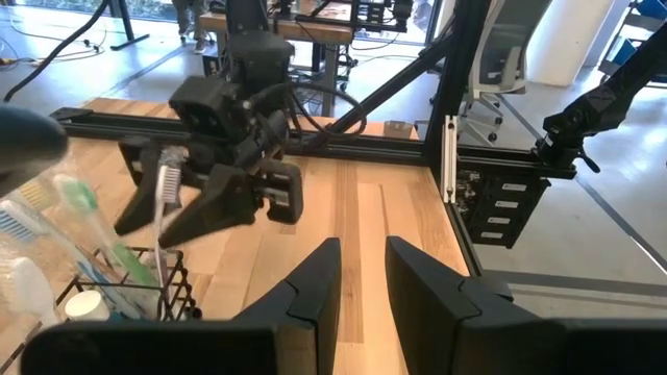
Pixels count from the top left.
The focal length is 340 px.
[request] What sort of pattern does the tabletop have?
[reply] Wood grain in strips
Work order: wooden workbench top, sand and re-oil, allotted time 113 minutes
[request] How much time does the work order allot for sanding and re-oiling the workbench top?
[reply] The work order allots 113 minutes.
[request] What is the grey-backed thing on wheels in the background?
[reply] An office chair
[request] How far do you reckon pixel x=546, y=61 is from the spot at x=166, y=188? Answer in metres. A rough figure will do. Return JSON.
[reply] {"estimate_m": 4.31}
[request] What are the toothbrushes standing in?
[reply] A black wire holder
